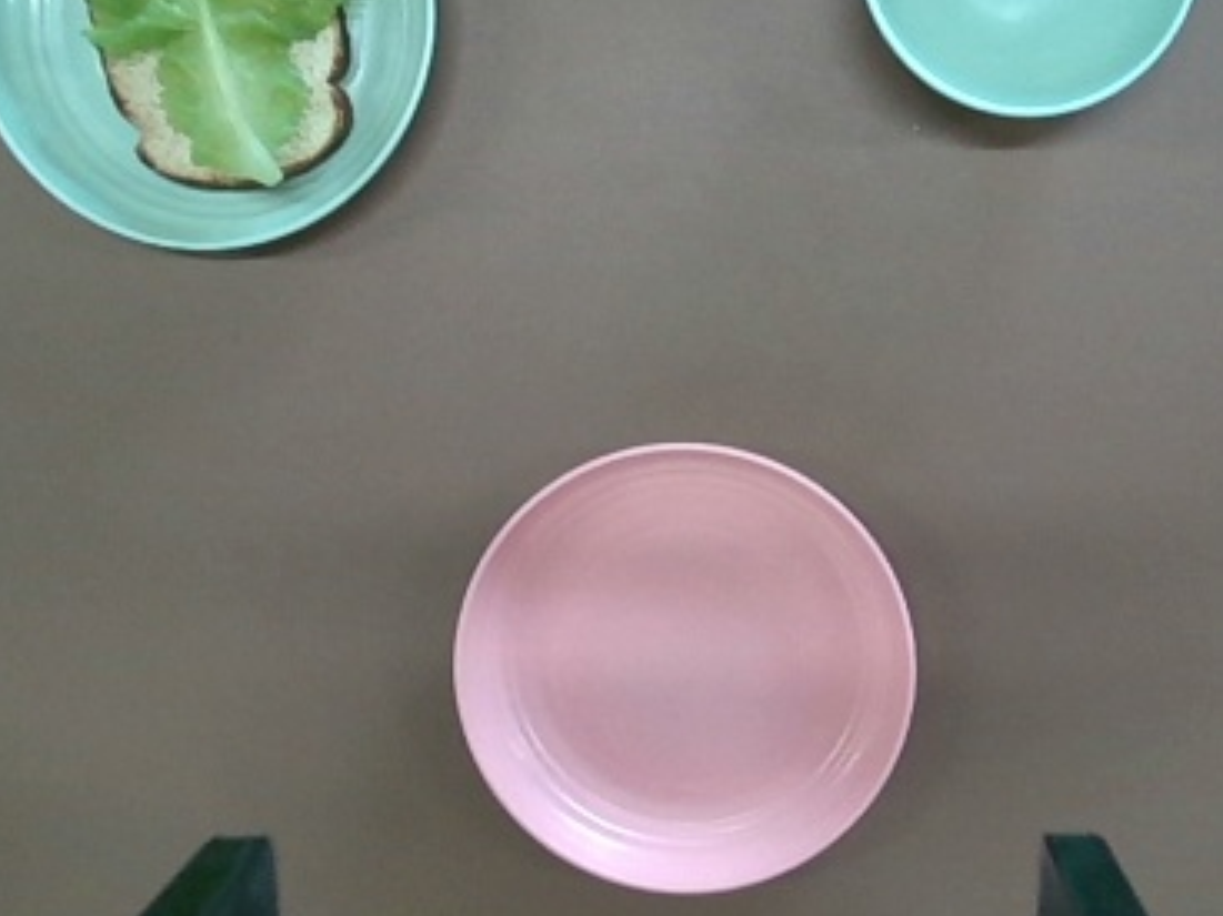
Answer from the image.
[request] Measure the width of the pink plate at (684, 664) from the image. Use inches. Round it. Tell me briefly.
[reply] Probably around 8 in.
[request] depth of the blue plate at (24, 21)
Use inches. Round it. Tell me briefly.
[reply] Its depth is about 22 in.
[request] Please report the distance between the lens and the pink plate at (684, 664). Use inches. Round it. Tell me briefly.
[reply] About 22 in from the camera.
